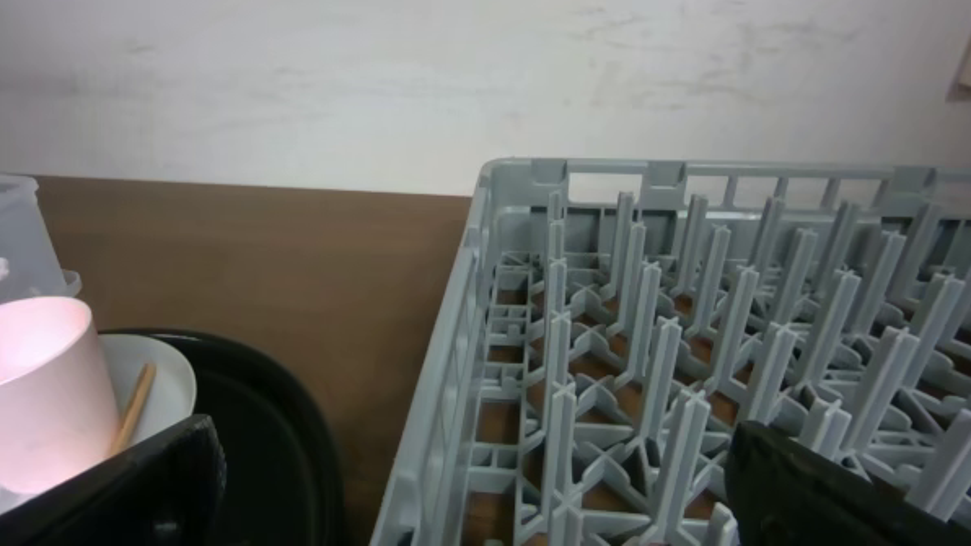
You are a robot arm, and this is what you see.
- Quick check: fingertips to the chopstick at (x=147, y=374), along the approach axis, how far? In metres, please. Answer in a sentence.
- Along where the gripper points, the separation between its tips and the chopstick at (x=147, y=374) is 0.207 m.
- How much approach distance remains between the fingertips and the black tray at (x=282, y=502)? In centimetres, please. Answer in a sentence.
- Measured along the approach axis, the fingertips are short of the black tray at (x=282, y=502) by 12.5 cm.
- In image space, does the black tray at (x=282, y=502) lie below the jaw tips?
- Yes.
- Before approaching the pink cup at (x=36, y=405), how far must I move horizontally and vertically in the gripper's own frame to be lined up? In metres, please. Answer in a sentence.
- The in-plane displacement from the gripper axis to the pink cup at (x=36, y=405) amounts to 0.215 m left and 0.105 m down.
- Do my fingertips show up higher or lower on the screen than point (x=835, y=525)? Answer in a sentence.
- In the image, the fingertips appear higher than point (x=835, y=525).
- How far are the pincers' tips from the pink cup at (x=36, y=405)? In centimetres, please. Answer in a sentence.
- From the fingertips, the distance to the pink cup at (x=36, y=405) comes to 27.2 cm.
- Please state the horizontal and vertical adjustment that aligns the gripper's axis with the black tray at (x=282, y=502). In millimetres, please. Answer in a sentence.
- To center the black tray at (x=282, y=502) on the tool axis, the gripper moves 100 mm left and 166 mm down.
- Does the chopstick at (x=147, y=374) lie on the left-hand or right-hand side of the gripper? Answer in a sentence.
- To grasp the chopstick at (x=147, y=374), the jaws have to slide left.
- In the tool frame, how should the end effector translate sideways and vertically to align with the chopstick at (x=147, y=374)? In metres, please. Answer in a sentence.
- Aligning the claw with the chopstick at (x=147, y=374) in the gripper's own frame takes 0.214 m left and 0.146 m down.
